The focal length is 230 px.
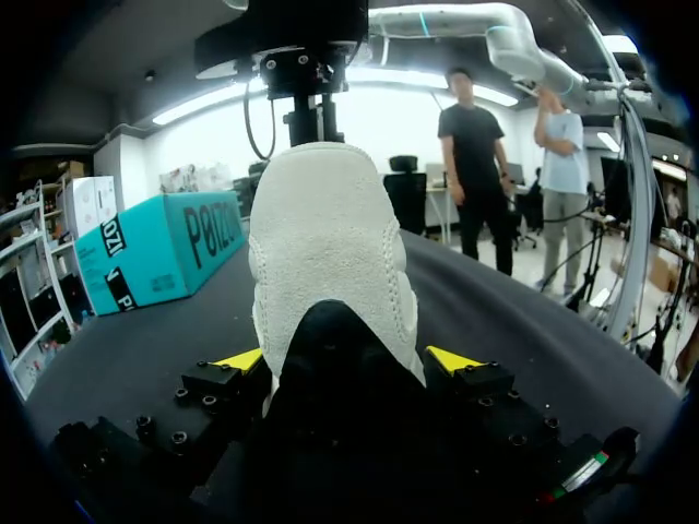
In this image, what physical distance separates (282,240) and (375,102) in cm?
358.9

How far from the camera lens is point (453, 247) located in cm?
273.9

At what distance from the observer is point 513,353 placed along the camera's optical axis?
0.388ft

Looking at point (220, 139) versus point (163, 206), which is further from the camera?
point (220, 139)

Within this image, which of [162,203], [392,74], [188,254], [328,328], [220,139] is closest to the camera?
[328,328]

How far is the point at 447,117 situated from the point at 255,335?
1374 mm

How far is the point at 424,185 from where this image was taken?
200.0 cm

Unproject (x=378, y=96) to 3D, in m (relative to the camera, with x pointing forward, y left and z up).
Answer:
(2.688, -0.419, 2.514)

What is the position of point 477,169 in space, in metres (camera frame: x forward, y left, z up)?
(1.087, -0.731, 0.561)

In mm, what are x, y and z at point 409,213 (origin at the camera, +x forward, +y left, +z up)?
(2110, -564, 519)

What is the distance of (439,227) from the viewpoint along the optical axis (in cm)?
340.6

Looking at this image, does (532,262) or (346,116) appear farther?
(346,116)

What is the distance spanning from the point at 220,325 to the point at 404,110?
366.8cm

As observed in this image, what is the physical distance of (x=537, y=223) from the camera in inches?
96.07

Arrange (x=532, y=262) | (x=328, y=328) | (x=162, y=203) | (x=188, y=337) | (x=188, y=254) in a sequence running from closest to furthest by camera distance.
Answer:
(x=328, y=328) < (x=188, y=337) < (x=162, y=203) < (x=188, y=254) < (x=532, y=262)

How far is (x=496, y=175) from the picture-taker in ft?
3.58

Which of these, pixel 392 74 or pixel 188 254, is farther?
pixel 392 74

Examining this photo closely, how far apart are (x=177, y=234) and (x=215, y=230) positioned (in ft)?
0.50

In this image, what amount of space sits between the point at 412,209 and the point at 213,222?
6.412ft

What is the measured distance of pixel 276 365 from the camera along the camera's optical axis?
0.08 meters

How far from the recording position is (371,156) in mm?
2967

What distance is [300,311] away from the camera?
7.5cm

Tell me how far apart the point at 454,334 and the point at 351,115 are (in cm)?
339.4
